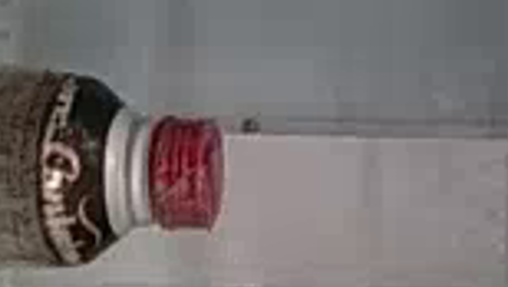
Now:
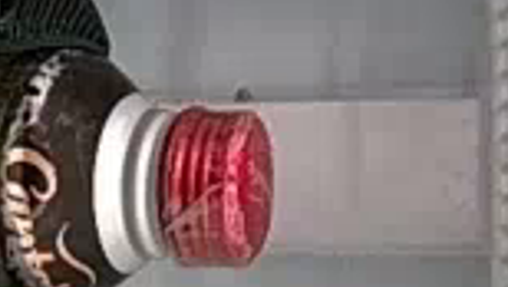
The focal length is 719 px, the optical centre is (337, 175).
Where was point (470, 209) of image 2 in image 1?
[498, 255]
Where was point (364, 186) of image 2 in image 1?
[384, 227]
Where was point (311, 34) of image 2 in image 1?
[331, 60]
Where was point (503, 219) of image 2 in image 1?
out of view
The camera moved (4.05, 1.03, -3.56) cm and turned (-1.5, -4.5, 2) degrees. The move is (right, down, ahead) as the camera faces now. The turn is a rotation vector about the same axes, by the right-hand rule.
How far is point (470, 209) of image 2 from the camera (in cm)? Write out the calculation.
In image 1: (498, 255)
Lens distortion: small
Corrected for the turn = (498, 255) rotated by (1.5, 4.5, -2) degrees = (560, 231)
Disparity in x = 560 - 470 = 90 px
Pixels from centre = 560 - 337 = 223 px
Depth = (focal length * move right - pixels from centre * move ahead) / disparity = (719 * 4.05 - 223 * (-3.56)) / 90 = (2911.95 - (-793.88)) / 90 = 3705.83 / 90 = 41.2 cm
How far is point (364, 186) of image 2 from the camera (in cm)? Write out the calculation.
In image 1: (384, 227)
Lens distortion: small
Corrected for the turn = (384, 227) rotated by (1.5, 4.5, -2) degrees = (442, 206)
Disparity in x = 442 - 364 = 78 px
Pixels from centre = 442 - 337 = 105 px
Depth = (focal length * move right - pixels from centre * move ahead) / disparity = (719 * 4.05 - 105 * (-3.56)) / 78 = (2911.95 - (-373.8)) / 78 = 3285.75 / 78 = 42.1 cm
